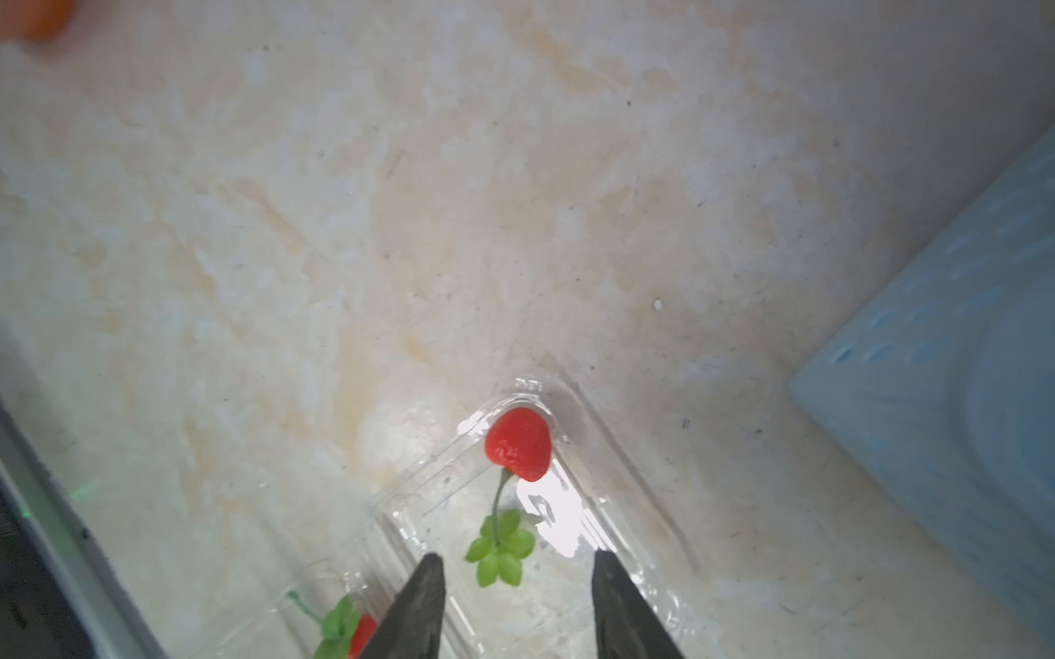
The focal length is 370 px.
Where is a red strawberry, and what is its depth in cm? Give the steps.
Location: (518, 447)
Endpoints: (494, 425), (550, 457)
Size in pixels = √((550 − 494)² + (457 − 425)²) = 64 px
Real size ≈ 2.4 cm
Distance = focal length × real size / size in pixels = 370 × 2.4 / 64 = 13.9 cm
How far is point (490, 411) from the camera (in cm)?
16.1
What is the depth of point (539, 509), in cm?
15.7
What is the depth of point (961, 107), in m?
0.129
